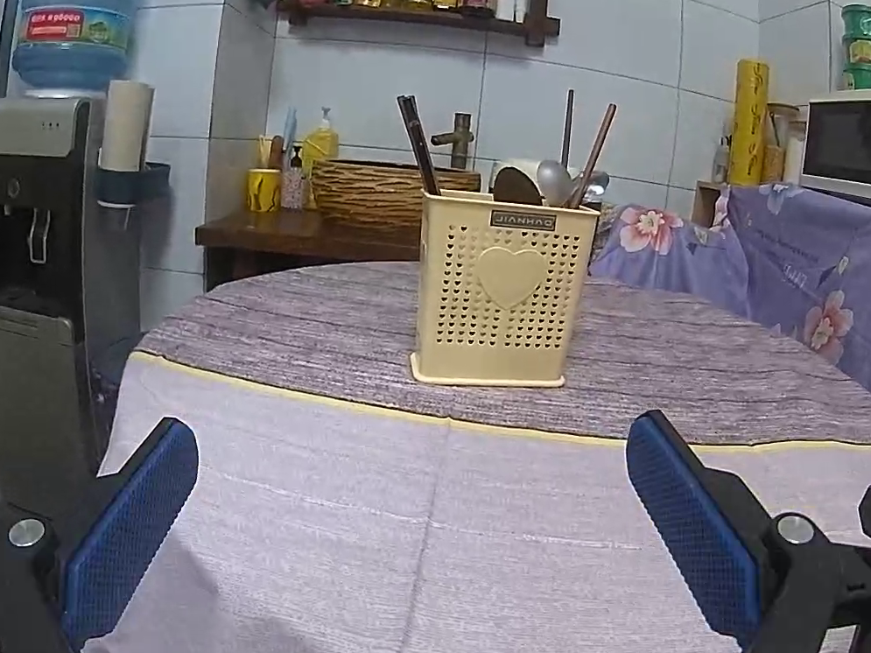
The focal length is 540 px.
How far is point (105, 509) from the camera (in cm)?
7.0
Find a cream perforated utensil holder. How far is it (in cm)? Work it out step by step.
Position in the image: (501, 284)
Endpoints: (419, 283), (578, 304)
Apparent span = √((578 - 419)² + (304 - 283)²) = 160 px
True span ≈ 13.5 cm
Depth = focal length · true span / apparent span = 540 · 13.5 / 160 = 45.6 cm
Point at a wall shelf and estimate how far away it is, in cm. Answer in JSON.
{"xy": [425, 18], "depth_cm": 132.3}
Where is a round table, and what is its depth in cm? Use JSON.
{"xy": [324, 518], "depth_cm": 25.7}
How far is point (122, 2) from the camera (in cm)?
87.6
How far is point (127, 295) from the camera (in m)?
1.07
